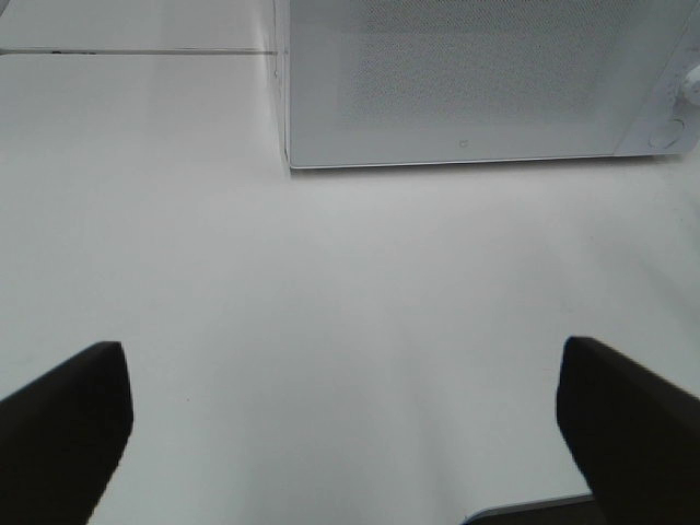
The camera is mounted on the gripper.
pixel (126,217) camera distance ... 47.8 centimeters
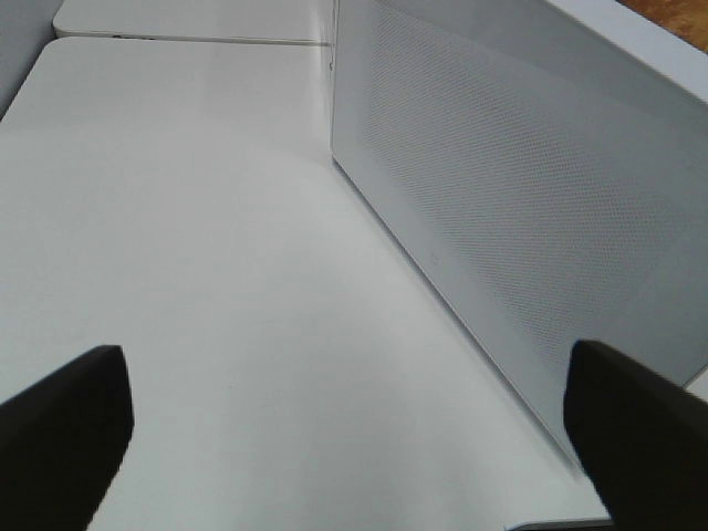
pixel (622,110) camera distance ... 24.0 centimeters
